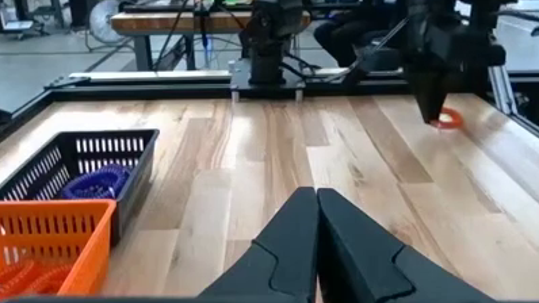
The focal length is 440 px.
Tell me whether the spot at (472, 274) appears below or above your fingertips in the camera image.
Below
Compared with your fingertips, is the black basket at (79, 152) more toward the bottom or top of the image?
Top
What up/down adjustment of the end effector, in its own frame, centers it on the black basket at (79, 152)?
Down: 12.8 cm
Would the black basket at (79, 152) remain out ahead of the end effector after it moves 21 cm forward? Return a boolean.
True
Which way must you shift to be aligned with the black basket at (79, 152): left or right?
left
